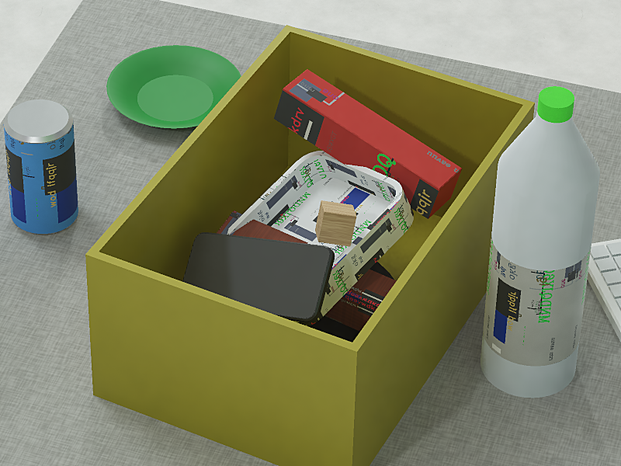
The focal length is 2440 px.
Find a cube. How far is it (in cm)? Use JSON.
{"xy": [335, 223], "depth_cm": 217.5}
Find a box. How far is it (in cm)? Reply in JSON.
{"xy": [366, 140], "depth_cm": 223.7}
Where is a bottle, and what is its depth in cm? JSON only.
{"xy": [539, 253], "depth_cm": 211.0}
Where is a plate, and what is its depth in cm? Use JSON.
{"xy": [171, 85], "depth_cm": 255.9}
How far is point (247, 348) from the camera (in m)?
2.08
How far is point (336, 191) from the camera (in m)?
2.29
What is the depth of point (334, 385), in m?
2.06
